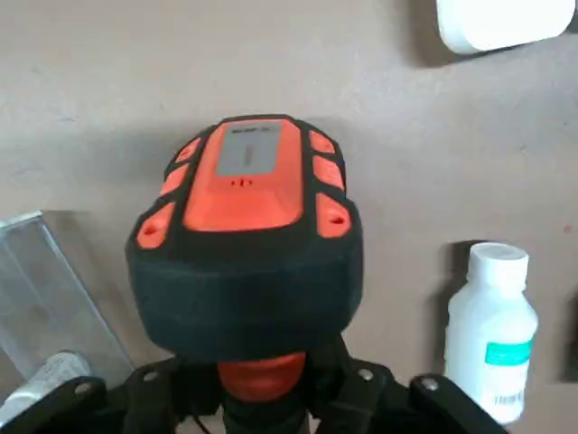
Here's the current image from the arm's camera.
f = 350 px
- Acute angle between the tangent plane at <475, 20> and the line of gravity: 72°
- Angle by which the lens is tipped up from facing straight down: 16°
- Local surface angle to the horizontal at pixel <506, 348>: 9°
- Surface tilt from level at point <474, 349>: 47°
